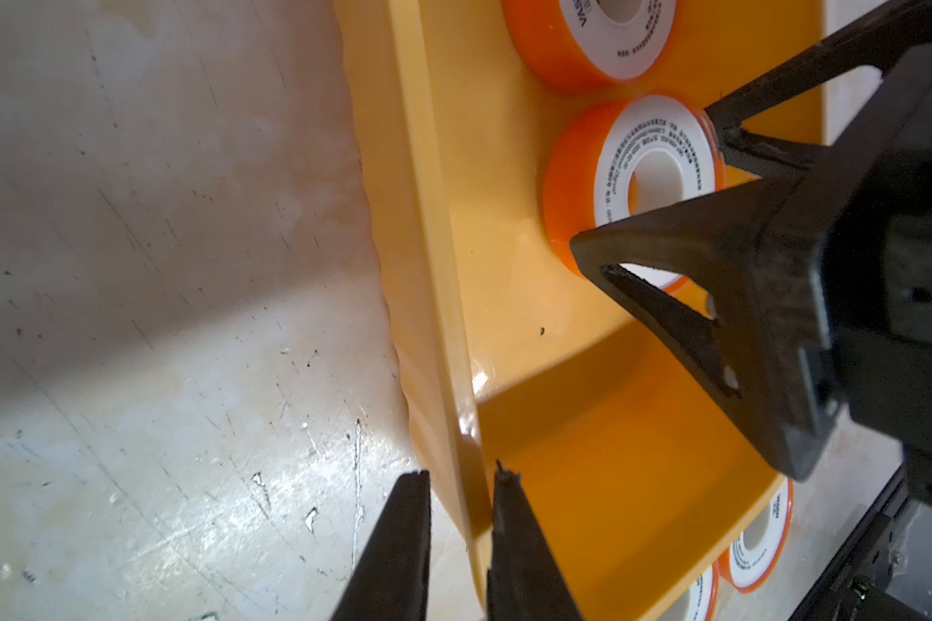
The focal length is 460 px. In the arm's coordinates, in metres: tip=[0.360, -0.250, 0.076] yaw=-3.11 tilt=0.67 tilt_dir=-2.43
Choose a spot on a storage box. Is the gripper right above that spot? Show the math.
Storage box: pixel (428, 204)
Where the gripper would land: (449, 503)
Gap right in the picture ≈ -0.007 m
Gap up in the picture ≈ 0.058 m
Picture right, in the arm's axes = (cos(yaw), sin(yaw)) = (cos(-3.11), sin(-3.11)) = (-1.000, -0.032)
Picture up, in the arm's axes = (-sin(yaw), cos(yaw)) = (0.032, -1.000)
Move = gap right × picture right + gap up × picture up = -0.007 × (-1.000, -0.032) + 0.058 × (0.032, -1.000) = (0.009, -0.058) m
Goal = tip + move = (0.360, -0.250) + (0.009, -0.058) = (0.369, -0.308) m
Length of the move = √(0.009² + (-0.058)²) = 0.059 m
Lined up (within 0.02 m)? 0.059 ≥ 0.02, so no
